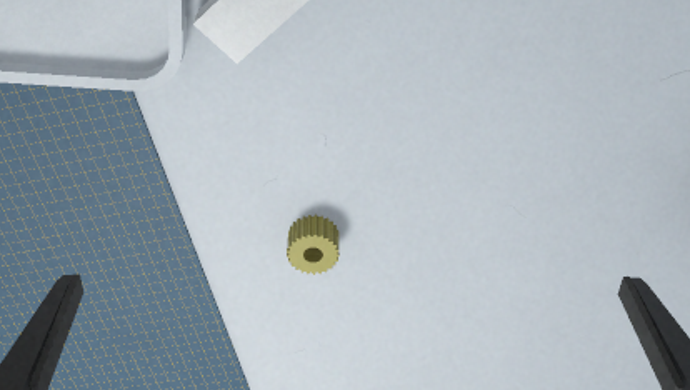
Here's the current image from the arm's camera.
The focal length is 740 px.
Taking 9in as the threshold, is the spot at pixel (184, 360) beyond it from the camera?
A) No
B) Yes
B
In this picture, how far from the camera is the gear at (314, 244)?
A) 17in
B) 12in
A
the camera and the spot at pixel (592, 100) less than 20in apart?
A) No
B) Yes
B
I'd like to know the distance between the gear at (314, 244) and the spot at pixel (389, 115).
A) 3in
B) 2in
A
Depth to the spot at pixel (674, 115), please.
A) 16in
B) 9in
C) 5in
A
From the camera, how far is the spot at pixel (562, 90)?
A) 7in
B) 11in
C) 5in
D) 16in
D
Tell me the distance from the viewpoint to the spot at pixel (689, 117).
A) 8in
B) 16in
B
